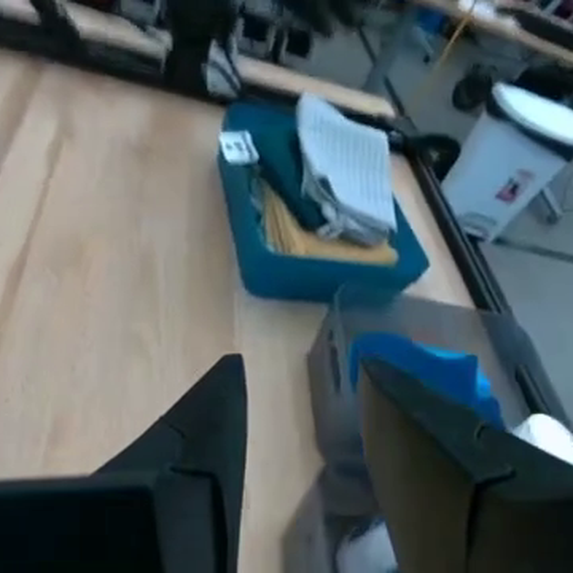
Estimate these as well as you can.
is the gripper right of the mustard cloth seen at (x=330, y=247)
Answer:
no
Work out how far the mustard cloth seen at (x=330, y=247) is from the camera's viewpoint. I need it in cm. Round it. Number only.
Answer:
52
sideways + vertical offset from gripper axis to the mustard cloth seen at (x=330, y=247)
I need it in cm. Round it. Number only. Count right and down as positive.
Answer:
6, 9
